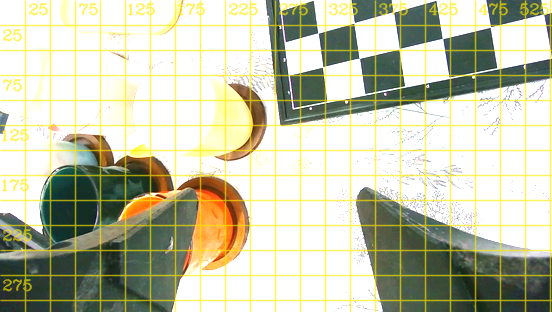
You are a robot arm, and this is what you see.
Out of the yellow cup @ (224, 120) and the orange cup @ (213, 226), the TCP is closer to the yellow cup.
